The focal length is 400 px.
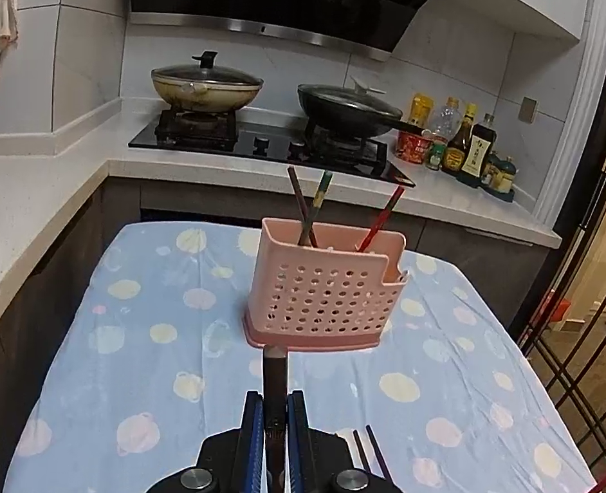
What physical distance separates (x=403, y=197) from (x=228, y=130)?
510 millimetres

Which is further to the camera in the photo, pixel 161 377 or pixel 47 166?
pixel 47 166

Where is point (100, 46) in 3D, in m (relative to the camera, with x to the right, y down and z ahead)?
(-0.566, -0.607, 0.940)

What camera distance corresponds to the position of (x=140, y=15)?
1.08 metres

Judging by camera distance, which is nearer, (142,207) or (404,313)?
(404,313)

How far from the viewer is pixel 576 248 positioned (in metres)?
1.07

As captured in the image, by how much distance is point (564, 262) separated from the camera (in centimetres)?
112.7

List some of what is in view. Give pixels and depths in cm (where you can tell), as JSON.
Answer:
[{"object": "dark brown chopstick", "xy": [275, 390]}, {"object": "pink perforated utensil holder", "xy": [322, 300], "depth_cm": 45.4}, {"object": "blue spotted cloth", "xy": [158, 396], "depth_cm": 36.4}]

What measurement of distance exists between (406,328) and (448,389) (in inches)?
4.92

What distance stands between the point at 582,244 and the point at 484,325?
71.7 centimetres

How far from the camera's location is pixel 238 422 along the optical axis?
36.2 centimetres

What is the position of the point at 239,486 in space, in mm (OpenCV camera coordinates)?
(-12, 47, 67)

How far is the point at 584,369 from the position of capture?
37.14 inches

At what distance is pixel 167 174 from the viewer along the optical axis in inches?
32.85

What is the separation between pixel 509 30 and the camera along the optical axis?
4.315 ft

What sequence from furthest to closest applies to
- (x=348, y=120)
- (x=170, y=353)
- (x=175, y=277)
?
(x=348, y=120) → (x=175, y=277) → (x=170, y=353)

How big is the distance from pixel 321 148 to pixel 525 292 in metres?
0.83

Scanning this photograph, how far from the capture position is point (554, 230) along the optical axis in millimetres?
1146
